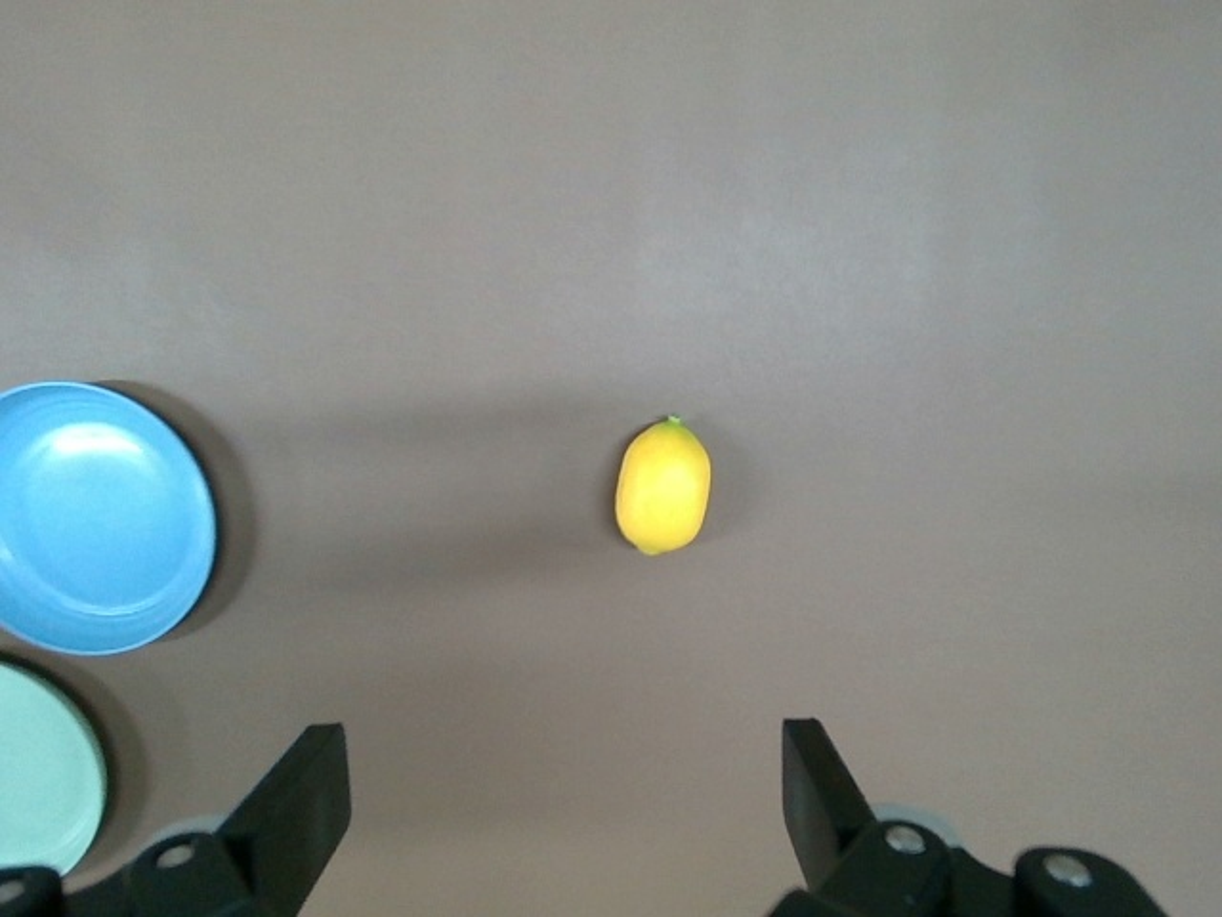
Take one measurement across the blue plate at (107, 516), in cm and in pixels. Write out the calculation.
Physical size ≈ 19.1 cm
Edge pixels: (107, 390), (107, 652)
Size in the image = 652 - 390 = 262 px
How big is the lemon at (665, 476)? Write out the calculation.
Physical size ≈ 9.1 cm
Edge pixels: (652, 555), (675, 417)
Size in the image = sqrt((675 - 652)^2 + (555 - 417)^2) = 140 px
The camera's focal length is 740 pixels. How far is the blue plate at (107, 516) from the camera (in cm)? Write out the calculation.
Depth = focal length * physical size / size in the image = 740 * 19.1 / 262 = 53.9 cm
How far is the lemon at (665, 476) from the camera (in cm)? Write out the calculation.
Depth = focal length * physical size / size in the image = 740 * 9.1 / 140 = 48.1 cm
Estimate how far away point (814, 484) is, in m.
0.514
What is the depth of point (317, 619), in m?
0.541
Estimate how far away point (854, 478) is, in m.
0.512
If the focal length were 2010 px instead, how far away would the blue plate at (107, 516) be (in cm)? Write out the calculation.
Depth = focal length * physical size / size in the image = 2010 * 19.1 / 262 = 146.5 cm
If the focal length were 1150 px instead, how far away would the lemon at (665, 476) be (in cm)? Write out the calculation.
Depth = focal length * physical size / size in the image = 1150 * 9.1 / 140 = 74.8 cm
